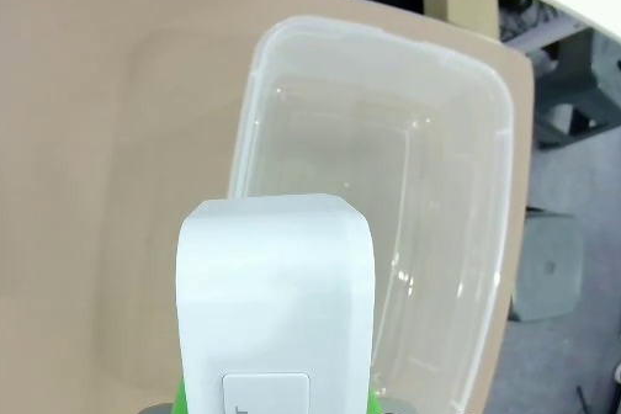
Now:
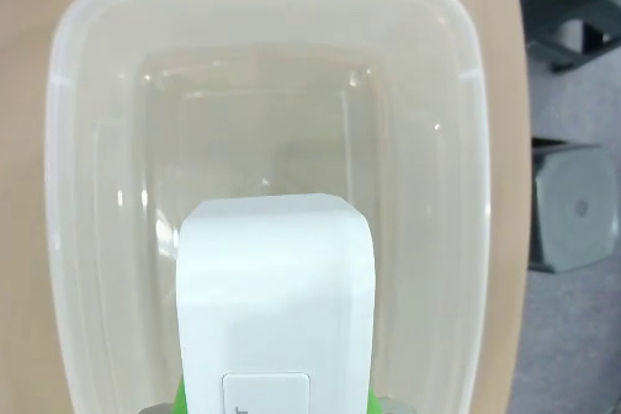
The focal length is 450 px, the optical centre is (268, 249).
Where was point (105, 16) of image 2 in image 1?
[288, 41]
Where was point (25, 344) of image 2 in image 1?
[119, 283]
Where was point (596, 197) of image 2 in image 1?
[564, 260]
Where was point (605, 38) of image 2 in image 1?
[591, 124]
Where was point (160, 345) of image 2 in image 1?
hidden
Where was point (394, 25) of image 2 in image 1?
[462, 93]
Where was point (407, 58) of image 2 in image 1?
[462, 116]
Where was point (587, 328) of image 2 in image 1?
[540, 384]
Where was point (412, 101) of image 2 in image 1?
[457, 146]
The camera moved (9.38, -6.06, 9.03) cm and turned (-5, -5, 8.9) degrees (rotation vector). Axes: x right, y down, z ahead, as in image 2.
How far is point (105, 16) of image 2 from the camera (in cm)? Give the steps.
Match in image 1: (288, 41)
Lens distortion: too large to triangulate
Depth by eye ≈ 19.0 cm
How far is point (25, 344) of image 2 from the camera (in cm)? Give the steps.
Match in image 1: (119, 283)
Lens distortion: too large to triangulate
Depth by eye ≈ 31.0 cm
